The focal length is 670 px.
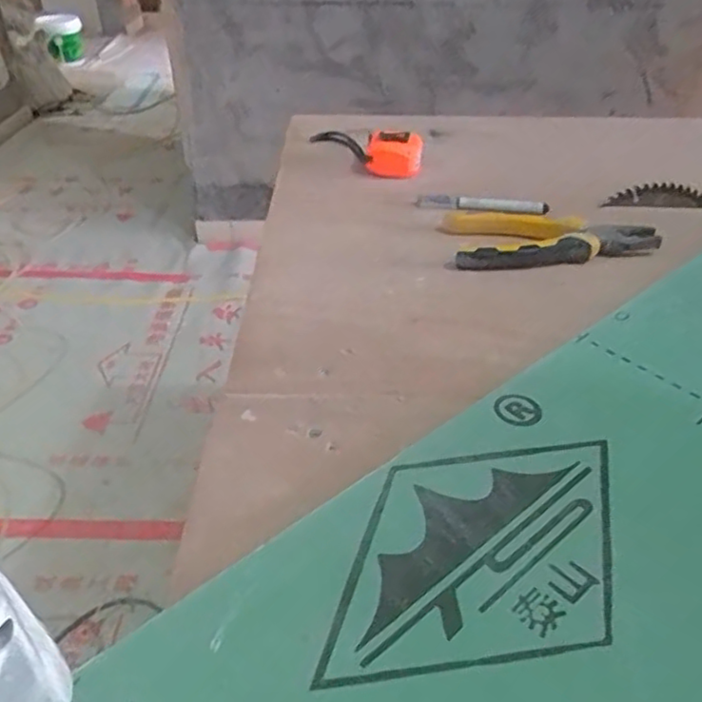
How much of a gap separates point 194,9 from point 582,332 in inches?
64.52

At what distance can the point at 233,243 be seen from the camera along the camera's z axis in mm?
2137

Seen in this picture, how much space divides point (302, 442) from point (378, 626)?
5.60 inches

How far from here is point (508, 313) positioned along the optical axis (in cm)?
56.8

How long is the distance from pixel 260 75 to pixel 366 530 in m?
1.691

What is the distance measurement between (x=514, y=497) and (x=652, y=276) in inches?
13.06

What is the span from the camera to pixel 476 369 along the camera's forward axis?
49.9 cm

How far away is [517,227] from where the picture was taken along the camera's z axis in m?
0.666

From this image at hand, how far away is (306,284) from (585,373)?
0.254m

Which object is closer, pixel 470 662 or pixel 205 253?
pixel 470 662

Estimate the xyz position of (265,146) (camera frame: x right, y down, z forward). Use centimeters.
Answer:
(-25.1, -60.1, 196.1)

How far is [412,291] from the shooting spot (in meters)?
0.596

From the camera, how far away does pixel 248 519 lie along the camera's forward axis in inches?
14.95

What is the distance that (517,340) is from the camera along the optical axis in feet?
1.735

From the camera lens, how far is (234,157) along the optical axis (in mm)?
2023

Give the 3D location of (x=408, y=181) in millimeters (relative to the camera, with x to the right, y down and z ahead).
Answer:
(66, -196, 770)

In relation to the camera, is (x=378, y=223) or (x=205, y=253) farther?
(x=205, y=253)

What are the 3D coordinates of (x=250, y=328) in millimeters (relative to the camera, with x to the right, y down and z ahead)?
(-81, -18, 536)

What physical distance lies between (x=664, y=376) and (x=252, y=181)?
1773 millimetres

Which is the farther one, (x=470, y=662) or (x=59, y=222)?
(x=59, y=222)

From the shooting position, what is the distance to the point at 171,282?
1.990 meters

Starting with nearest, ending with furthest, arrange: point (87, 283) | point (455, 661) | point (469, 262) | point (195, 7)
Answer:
1. point (455, 661)
2. point (469, 262)
3. point (195, 7)
4. point (87, 283)

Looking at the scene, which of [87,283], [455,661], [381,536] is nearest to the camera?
[455,661]
